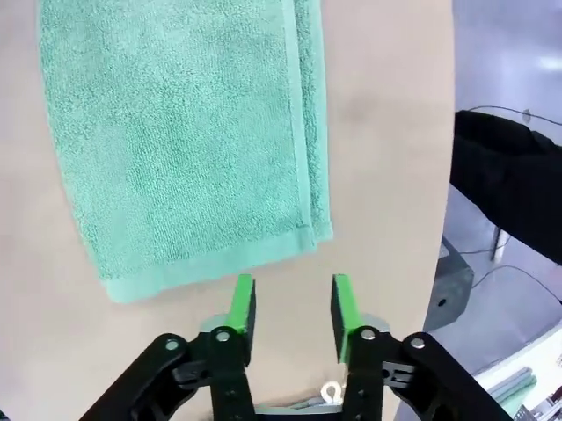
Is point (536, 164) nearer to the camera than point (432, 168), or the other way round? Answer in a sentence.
Of point (432, 168) and point (536, 164), nearest the camera position is point (432, 168).
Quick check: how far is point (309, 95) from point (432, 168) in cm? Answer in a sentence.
The Euclidean distance from point (309, 95) to point (432, 168) measures 11.7 centimetres.
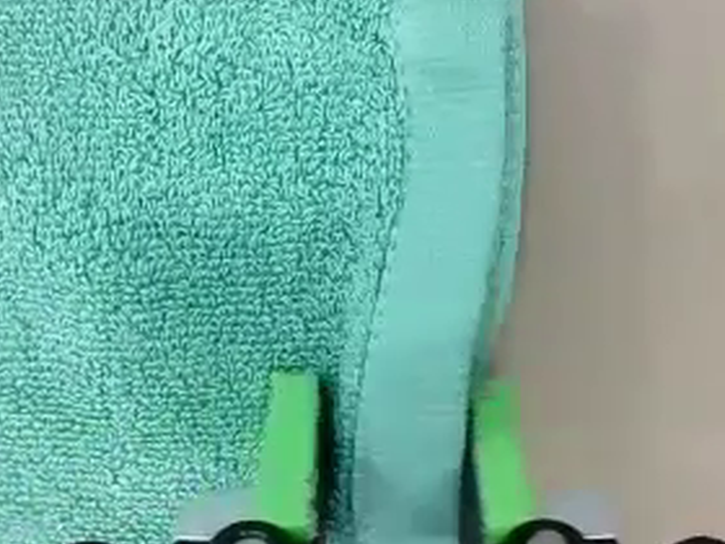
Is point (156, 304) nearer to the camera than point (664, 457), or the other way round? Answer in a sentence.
Of point (664, 457) and point (156, 304), nearest the camera position is point (156, 304).
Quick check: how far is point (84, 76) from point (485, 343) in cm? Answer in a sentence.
The Euclidean distance from point (84, 76) to point (485, 343) measures 7.2 centimetres.
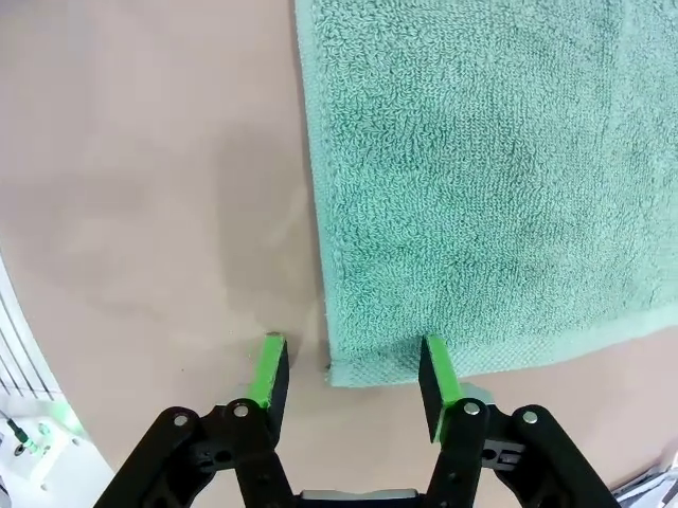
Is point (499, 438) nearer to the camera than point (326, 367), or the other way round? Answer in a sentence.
Of point (326, 367) and point (499, 438), nearest the camera position is point (499, 438).
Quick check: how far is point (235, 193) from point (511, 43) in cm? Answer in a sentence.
The Euclidean distance from point (235, 193) to point (511, 43) measures 11.0 centimetres.
